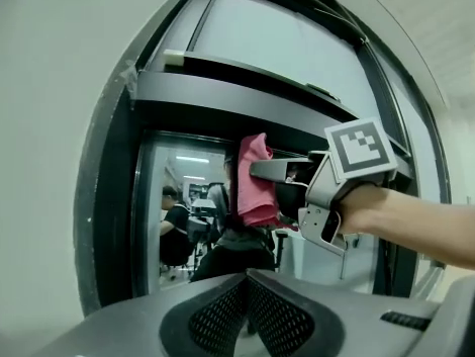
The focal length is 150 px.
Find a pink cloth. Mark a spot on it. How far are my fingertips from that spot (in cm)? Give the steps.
Where the fingertips would meet: pixel (255, 269), depth ≈ 11.0 cm
Pink cloth: pixel (257, 193), depth ≈ 24.5 cm
Ahead = object depth − fingertip depth = 24.5 − 11.0 = 13.5 cm
Right of the fingertips ≈ 1.1 cm
Down from the fingertips ≈ -6.2 cm
Distance = √(ahead² + right² + down²) = √(13.5² + 1.1² + (-6.2)²) = 14.9 cm
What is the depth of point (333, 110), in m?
0.288
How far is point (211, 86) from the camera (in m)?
0.212
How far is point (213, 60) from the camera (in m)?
0.202
